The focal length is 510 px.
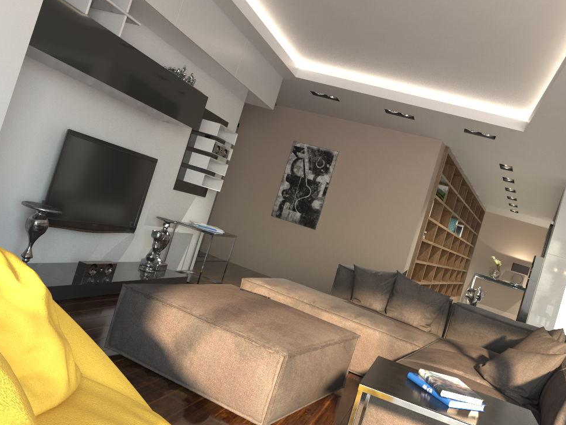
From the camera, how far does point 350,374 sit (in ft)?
12.2

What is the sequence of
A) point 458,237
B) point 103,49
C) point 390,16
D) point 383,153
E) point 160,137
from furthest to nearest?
point 458,237 > point 383,153 > point 160,137 > point 390,16 > point 103,49

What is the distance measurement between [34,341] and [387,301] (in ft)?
11.0

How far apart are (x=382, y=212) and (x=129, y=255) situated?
341 centimetres

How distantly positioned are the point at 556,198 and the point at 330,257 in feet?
13.5

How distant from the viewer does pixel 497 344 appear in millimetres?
3856

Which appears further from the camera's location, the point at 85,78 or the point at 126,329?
the point at 85,78

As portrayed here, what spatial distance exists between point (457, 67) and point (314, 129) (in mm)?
3261

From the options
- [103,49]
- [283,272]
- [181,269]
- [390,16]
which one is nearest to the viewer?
[103,49]

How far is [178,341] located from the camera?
8.58 ft

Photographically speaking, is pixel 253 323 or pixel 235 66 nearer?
pixel 253 323

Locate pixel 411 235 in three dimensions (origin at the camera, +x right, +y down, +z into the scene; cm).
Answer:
(171, 31, 669)

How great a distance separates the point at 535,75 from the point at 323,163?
3668 mm

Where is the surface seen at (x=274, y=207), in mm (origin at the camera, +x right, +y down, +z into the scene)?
(-124, -74, 7647)

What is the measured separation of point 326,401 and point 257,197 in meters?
5.03

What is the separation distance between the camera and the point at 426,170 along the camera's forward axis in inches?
264

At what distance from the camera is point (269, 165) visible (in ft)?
25.6

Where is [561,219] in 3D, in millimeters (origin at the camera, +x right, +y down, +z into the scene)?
(3723, 92, 6510)

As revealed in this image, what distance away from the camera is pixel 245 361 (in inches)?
96.0

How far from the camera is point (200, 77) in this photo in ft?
17.1

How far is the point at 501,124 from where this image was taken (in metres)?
5.14

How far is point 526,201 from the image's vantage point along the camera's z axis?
937cm

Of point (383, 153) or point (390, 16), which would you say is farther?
point (383, 153)
